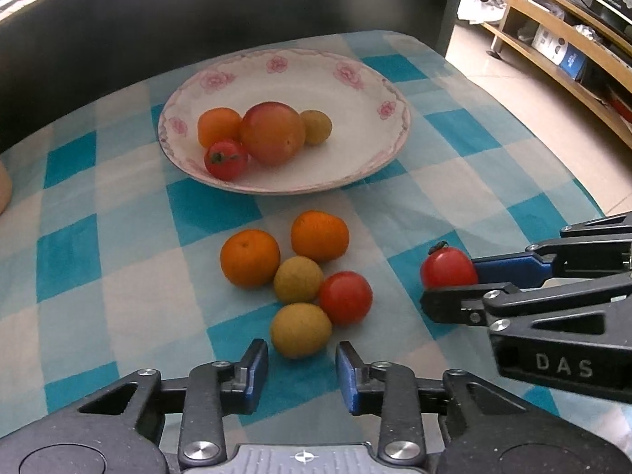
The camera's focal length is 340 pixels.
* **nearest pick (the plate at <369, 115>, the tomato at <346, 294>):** The tomato
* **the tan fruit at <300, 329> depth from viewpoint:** 16.0 cm
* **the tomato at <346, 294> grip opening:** 2.7 cm
